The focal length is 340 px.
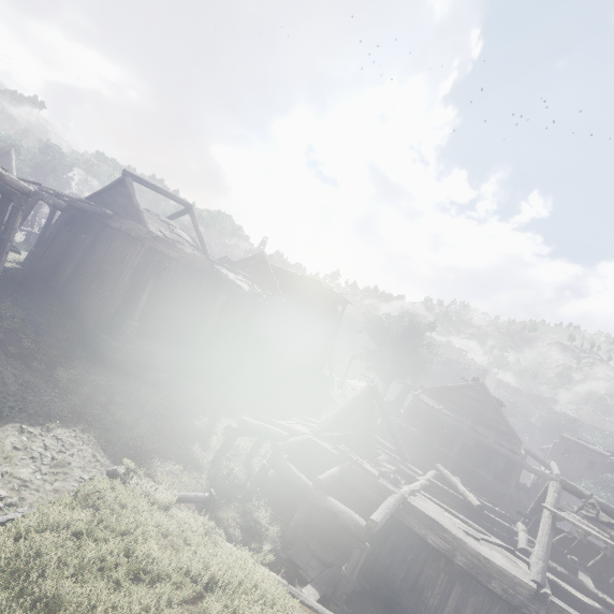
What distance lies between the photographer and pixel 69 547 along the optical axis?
4.90 meters

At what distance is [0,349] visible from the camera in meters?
13.3

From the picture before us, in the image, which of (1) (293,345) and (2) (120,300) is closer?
(2) (120,300)

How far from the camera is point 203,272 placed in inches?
916

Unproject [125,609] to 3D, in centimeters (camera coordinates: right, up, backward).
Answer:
(-223, -371, -433)

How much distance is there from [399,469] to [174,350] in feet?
47.5

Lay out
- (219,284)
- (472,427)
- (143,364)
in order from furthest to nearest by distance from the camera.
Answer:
(472,427) → (219,284) → (143,364)

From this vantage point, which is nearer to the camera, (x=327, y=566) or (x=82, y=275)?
(x=327, y=566)

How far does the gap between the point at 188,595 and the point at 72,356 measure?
14.9 metres

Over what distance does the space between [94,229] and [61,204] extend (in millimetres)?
2069

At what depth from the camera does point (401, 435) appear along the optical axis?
3088 cm

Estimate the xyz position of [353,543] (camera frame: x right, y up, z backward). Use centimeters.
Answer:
(179, -902, -1323)

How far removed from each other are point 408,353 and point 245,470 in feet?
94.3

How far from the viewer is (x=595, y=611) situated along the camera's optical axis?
11.3 meters

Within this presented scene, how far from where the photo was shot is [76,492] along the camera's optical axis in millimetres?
6622

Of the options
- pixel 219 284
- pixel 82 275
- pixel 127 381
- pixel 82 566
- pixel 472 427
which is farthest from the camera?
pixel 472 427

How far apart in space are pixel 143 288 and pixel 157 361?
4229 mm

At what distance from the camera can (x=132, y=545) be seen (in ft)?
17.5

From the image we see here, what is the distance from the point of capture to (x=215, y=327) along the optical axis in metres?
25.8

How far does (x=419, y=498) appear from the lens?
14308 mm

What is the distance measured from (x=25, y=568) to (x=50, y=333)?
15661mm

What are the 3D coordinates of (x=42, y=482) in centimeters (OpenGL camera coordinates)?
(-749, -497, -995)

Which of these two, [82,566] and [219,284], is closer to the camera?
[82,566]
